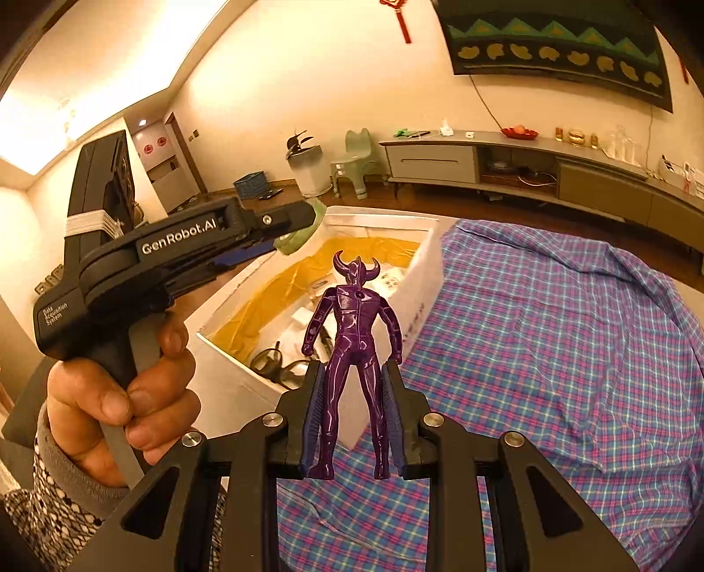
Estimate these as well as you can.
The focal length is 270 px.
What's the as-the-crow-flies distance from the surface at (308,318) to the surface at (143,172)?
The real-world distance between the surface at (308,318) and the surface at (143,172) is approximately 439 cm.
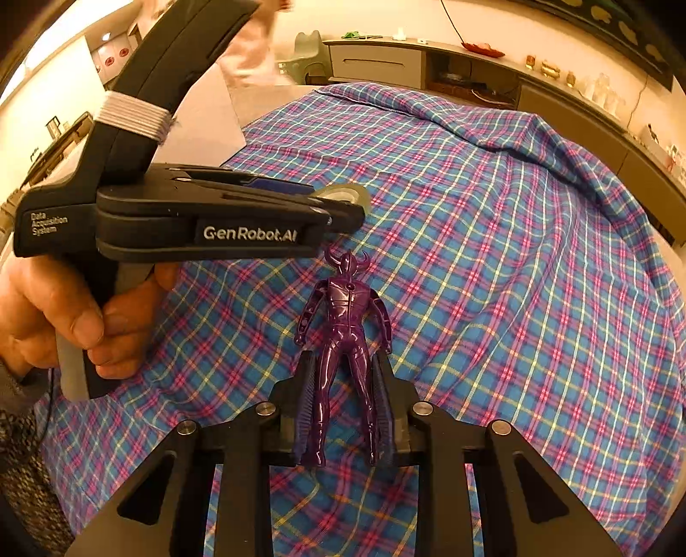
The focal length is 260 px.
What's the as-the-crow-flies distance from the surface at (345,291) to the surface at (298,384)?
The real-world distance between the surface at (345,291) and the surface at (298,384) is approximately 6 cm.
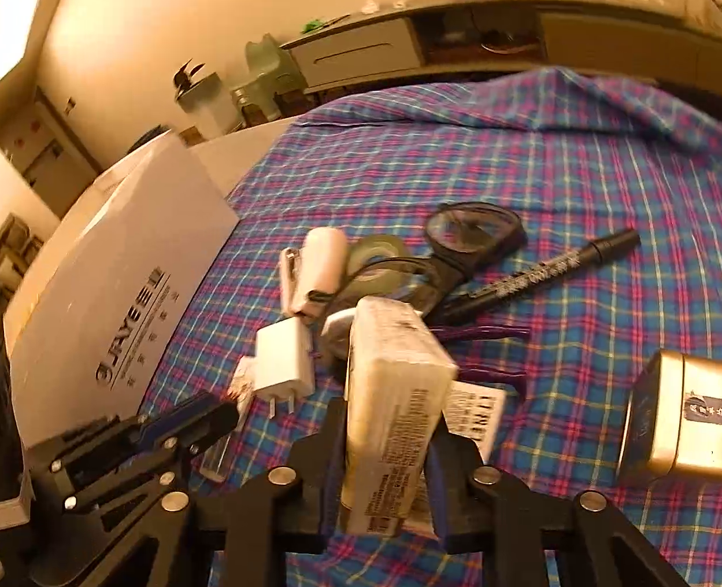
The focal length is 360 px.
What's the as-the-crow-flies distance from the surface at (637,465) to the surface at (559,293)?
The real-world distance between the surface at (637,465) and the surface at (559,293) is approximately 10 cm.
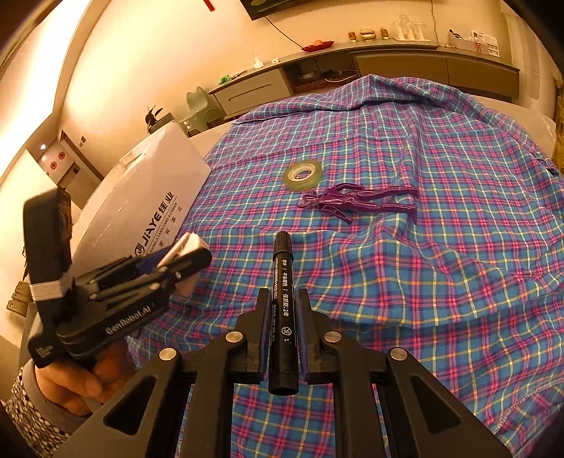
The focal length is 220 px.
What's the as-the-crow-flies distance from the surface at (422,122) to the surface at (187,145)?
The real-world distance between the surface at (422,122) and the surface at (187,145) is approximately 37 cm.
